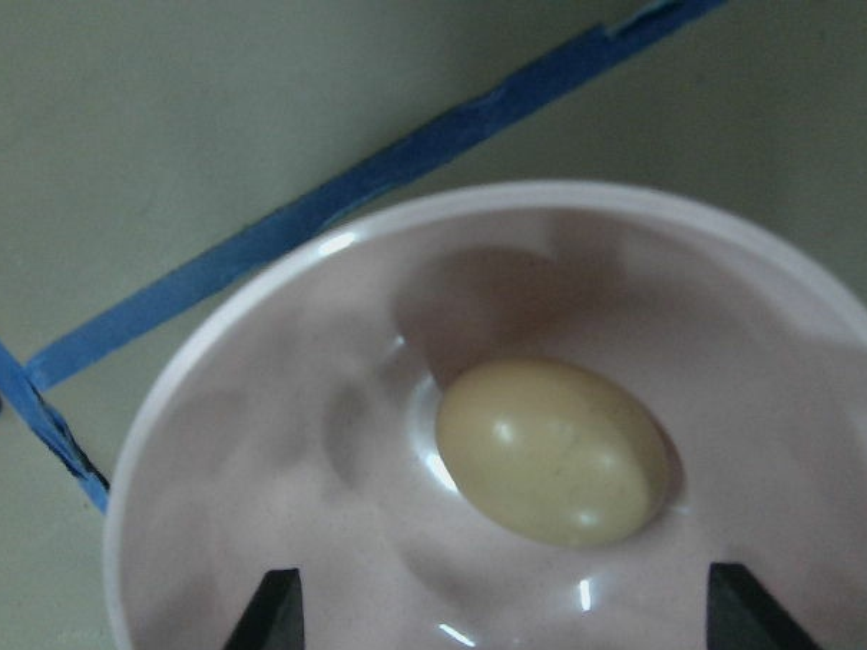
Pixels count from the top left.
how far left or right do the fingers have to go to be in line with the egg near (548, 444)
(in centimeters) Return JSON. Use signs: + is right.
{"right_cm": 1.1}

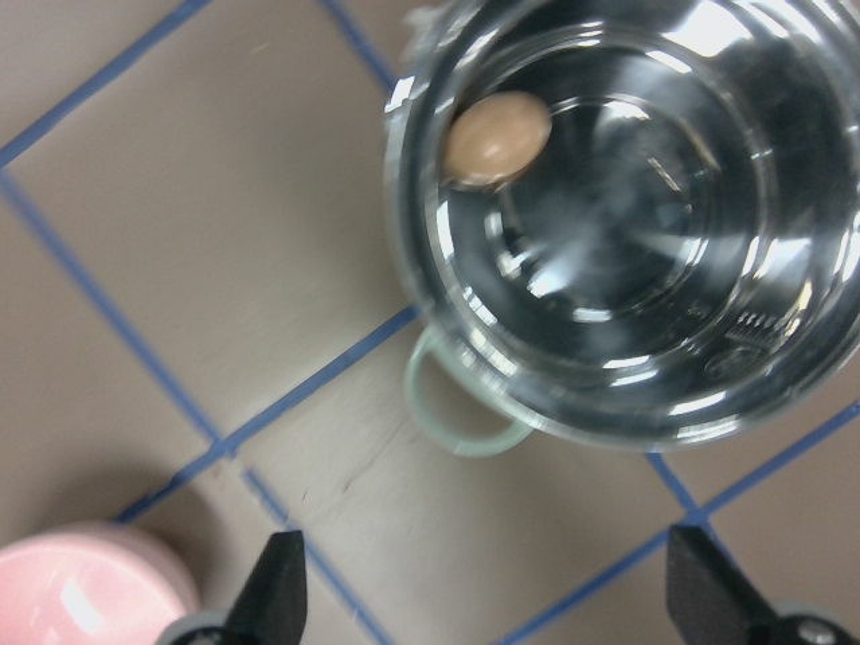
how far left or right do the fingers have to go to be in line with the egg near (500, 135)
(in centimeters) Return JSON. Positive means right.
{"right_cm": 2.4}

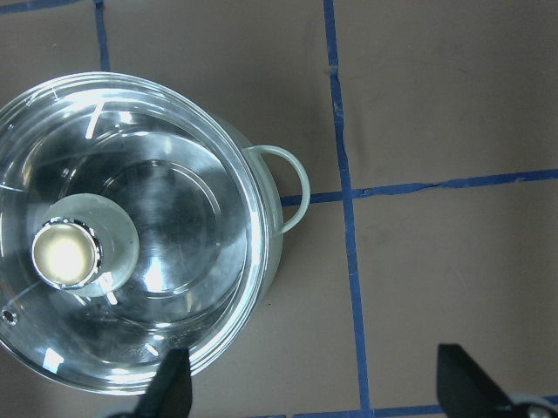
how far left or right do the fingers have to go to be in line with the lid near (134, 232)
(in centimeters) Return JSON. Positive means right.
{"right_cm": -11.2}

